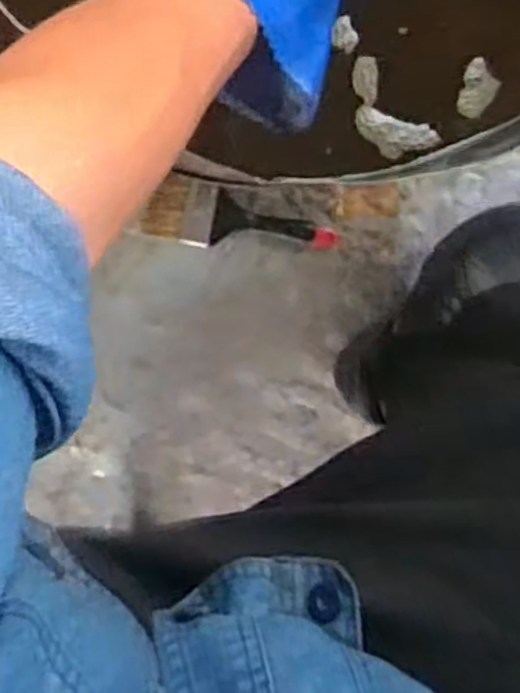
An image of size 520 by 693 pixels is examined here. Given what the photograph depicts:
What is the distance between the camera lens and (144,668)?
1.081 feet

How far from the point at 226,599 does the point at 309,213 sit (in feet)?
1.73

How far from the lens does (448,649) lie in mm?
476

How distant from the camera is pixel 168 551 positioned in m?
0.52

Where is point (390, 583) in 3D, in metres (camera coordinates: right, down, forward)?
(0.067, 0.122, 0.490)

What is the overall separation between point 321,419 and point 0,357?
76.3 cm

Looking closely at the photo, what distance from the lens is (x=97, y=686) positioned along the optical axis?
295 mm

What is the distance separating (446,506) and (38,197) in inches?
12.48

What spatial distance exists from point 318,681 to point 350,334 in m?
0.65

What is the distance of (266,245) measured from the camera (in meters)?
0.92

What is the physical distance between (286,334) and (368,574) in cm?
47.6

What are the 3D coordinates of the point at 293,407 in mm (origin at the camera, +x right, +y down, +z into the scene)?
(34, 62, 969)

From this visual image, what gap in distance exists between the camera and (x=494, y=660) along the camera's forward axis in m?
0.46

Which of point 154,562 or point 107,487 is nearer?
point 154,562

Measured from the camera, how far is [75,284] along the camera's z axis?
0.805 ft

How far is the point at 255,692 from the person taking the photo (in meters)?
0.33

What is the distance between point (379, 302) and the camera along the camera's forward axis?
0.96 meters

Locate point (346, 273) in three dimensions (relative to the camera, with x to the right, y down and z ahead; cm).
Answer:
(9.2, -8.3, 94.2)

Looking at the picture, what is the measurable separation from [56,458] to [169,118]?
665 mm
